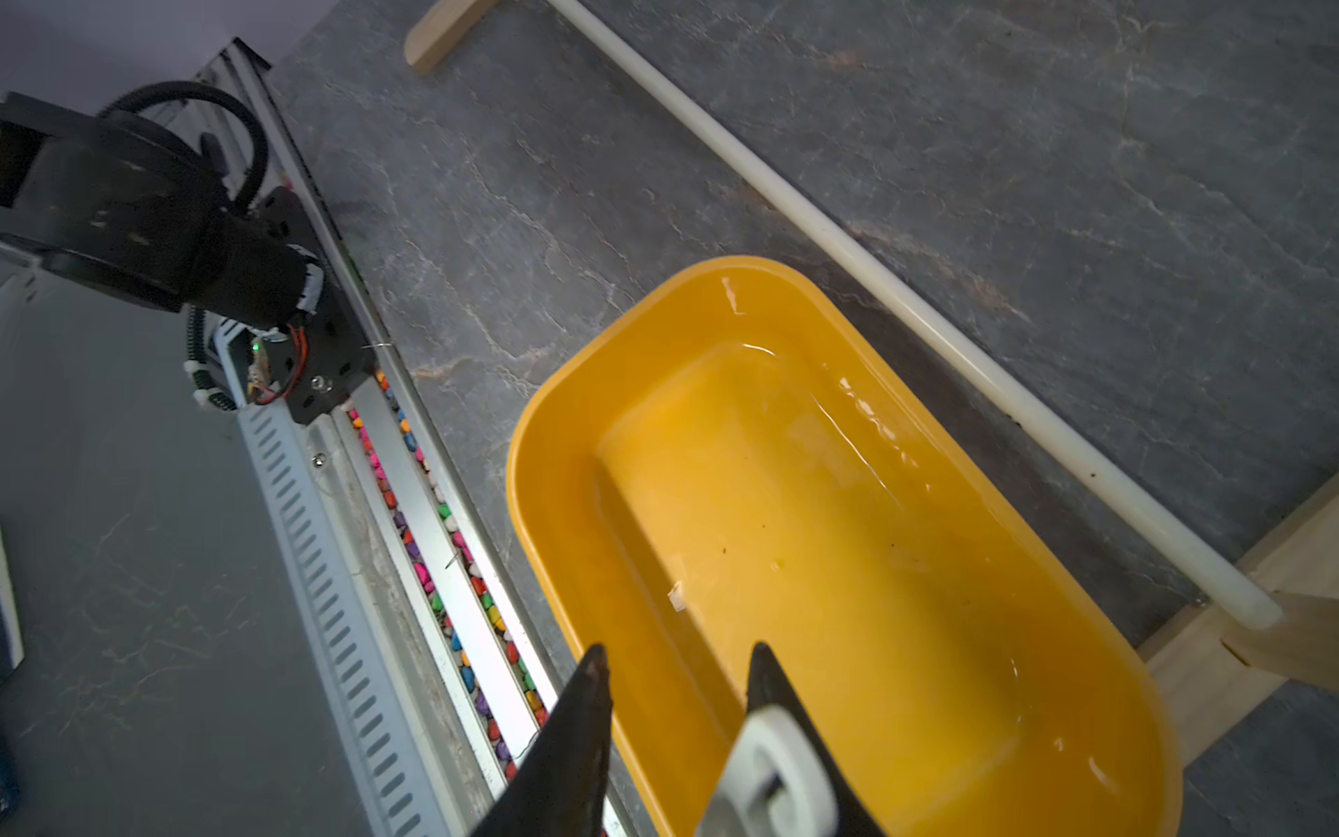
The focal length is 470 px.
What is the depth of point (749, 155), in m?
0.28
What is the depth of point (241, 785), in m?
0.29
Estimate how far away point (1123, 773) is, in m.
0.16
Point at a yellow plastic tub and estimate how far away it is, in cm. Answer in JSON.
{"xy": [746, 495], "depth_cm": 24.9}
